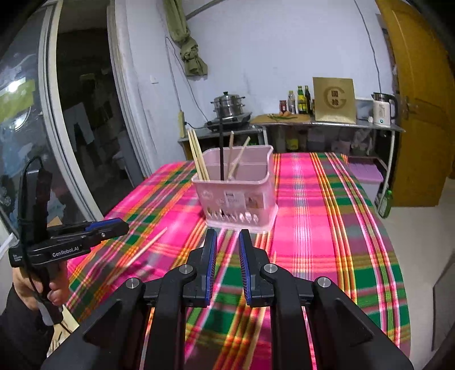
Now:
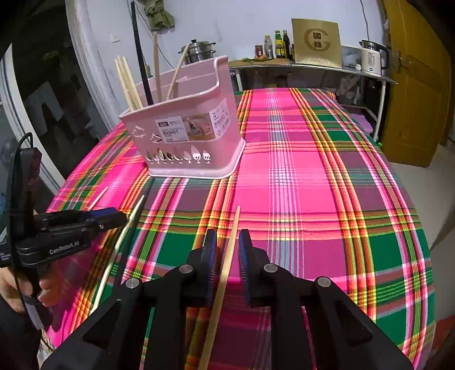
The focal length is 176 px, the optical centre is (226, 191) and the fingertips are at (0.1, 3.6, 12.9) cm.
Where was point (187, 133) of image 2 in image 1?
[246, 203]
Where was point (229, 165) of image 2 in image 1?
[268, 224]
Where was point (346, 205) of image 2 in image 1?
[341, 251]
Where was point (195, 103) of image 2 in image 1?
[255, 187]
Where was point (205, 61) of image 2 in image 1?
[259, 151]
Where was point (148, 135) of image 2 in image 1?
[214, 198]
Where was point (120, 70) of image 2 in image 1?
[192, 142]
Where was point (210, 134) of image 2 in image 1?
[261, 206]
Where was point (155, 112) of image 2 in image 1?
[224, 186]
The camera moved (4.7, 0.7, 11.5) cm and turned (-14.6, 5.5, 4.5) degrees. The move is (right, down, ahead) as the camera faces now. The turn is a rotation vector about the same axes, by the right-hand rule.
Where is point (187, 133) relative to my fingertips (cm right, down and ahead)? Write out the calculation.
Match in image 1: (246, 203)
Lens distortion: too large to triangulate
Depth ≈ 18.6 cm
Right of the camera ≈ -4.3 cm
Down from the camera ≈ -6.4 cm
From the fingertips = (right, down, depth) - fingertips = (-4.3, -6.4, 18.6) - (0.1, 3.6, 12.9) = (-4.4, -10.0, 5.7) cm
Between the fingers? no
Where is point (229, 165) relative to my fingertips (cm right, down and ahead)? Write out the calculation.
Match in image 1: (268, 224)
Lens distortion: too large to triangulate
Depth ≈ 22.1 cm
Right of the camera = (x - centre x) · depth / focal length = (229 - 226) · 22.1 / 176 = 0.4 cm
Down from the camera = (y - centre y) · depth / focal length = (165 - 191) · 22.1 / 176 = -3.3 cm
From the fingertips = (right, down, depth) - fingertips = (0.4, -3.3, 22.1) - (0.1, 3.6, 12.9) = (0.3, -6.9, 9.2) cm
Between the fingers? no
